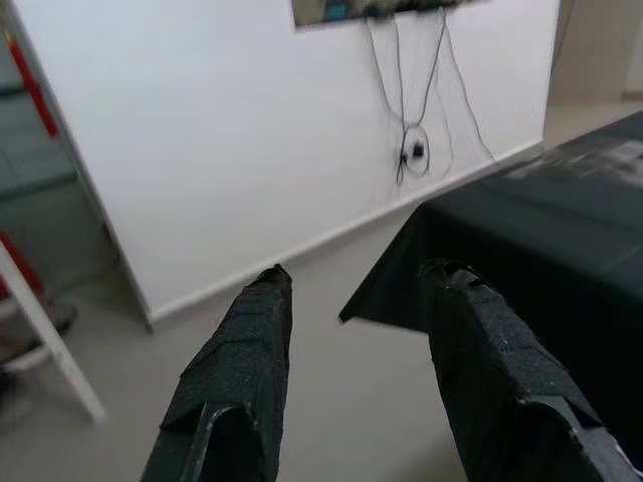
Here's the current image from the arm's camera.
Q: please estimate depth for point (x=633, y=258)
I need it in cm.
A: 22.9 cm
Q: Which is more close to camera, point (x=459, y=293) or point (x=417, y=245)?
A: point (x=459, y=293)
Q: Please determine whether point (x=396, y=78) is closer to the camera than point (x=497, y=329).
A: no
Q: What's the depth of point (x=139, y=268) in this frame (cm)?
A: 120.6 cm
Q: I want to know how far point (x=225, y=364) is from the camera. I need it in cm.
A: 6.5 cm
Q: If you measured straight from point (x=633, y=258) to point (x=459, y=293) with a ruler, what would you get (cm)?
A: 21.0 cm
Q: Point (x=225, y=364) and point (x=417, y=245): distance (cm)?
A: 29.9 cm
